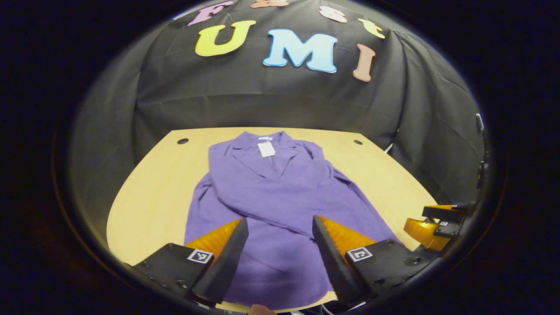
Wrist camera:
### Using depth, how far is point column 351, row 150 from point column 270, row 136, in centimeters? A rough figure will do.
About 39 cm.

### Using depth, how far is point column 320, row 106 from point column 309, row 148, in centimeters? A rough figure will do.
About 38 cm.

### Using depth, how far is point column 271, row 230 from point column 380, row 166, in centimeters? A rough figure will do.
About 57 cm.

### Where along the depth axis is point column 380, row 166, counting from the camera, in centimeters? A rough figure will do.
About 52 cm.

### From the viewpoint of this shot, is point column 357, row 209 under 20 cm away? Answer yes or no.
No.

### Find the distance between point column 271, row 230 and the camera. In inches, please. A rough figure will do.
About 9 in.

